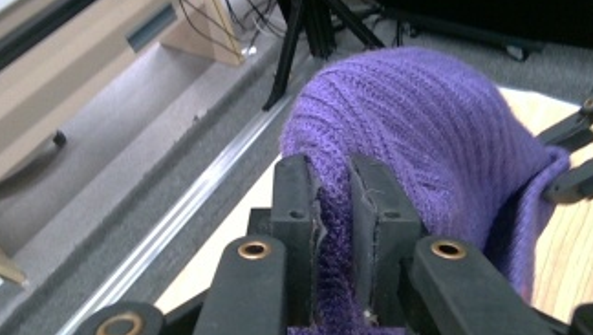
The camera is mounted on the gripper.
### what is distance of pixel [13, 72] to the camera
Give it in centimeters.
105.2cm

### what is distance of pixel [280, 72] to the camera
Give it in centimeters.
145.1cm

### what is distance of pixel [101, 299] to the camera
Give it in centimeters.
116.8cm

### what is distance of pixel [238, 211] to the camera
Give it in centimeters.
51.8cm

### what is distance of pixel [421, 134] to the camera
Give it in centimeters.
13.4cm

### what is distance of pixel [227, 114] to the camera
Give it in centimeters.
152.1cm

